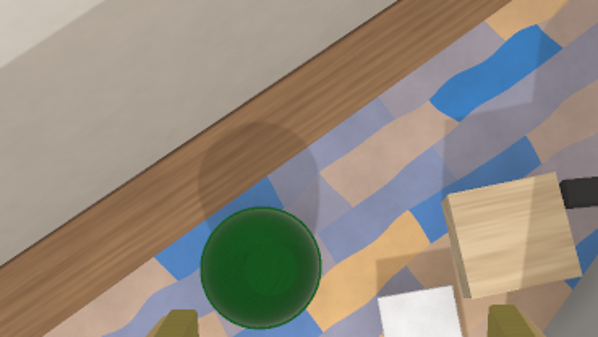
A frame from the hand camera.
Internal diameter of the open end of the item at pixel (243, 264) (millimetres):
86 millimetres
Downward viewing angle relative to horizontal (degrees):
77°
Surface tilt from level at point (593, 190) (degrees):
0°
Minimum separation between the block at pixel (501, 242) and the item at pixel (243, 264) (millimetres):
101 millimetres
